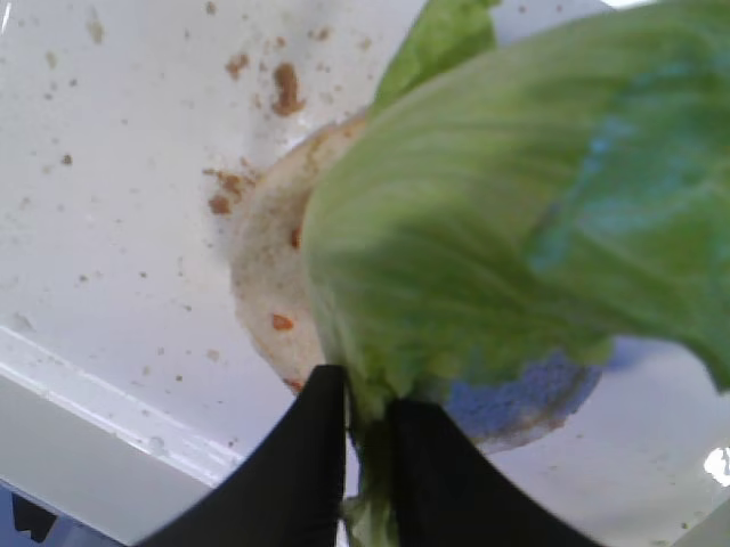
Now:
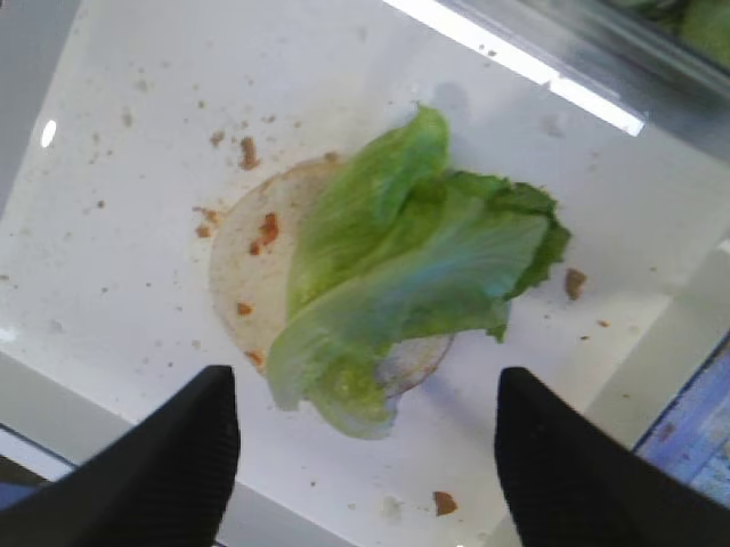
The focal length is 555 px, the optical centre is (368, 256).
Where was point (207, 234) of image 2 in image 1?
[225, 209]
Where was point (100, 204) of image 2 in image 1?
[67, 160]
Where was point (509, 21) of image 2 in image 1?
out of view
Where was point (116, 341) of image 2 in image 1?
[105, 345]
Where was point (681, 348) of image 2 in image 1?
out of view
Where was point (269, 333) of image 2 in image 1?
[316, 355]
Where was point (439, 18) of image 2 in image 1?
out of view
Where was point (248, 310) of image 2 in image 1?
[287, 325]
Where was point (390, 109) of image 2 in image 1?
[523, 20]
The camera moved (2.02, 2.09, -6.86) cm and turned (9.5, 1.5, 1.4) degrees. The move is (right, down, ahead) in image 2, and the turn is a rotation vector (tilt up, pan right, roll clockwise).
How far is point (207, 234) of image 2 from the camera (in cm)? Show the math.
In image 1: (225, 209)
Lens distortion: small
Without the rotation = (225, 209) rotated by (-9.5, -1.5, -1.4) degrees = (209, 305)
Shift in y = 305 - 234 = 71 px
Pixels from centre = 305 - 256 = 49 px
Depth = (focal length * move down - pixels from centre * move ahead) / shift = (555 * 2.09 - 49 * (-6.86)) / 71 = (1159.95 - (-336.14)) / 71 = 1496.09 / 71 = 21.1 cm
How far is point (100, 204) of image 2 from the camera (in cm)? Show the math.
In image 1: (67, 160)
Lens distortion: small
Without the rotation = (67, 160) rotated by (-9.5, -1.5, -1.4) degrees = (51, 260)
Shift in y = 260 - 204 = 56 px
Pixels from centre = 260 - 256 = 4 px
Depth = (focal length * move down - pixels from centre * move ahead) / shift = (555 * 2.09 - 4 * (-6.86)) / 56 = (1159.95 - (-27.44)) / 56 = 1187.39 / 56 = 21.2 cm
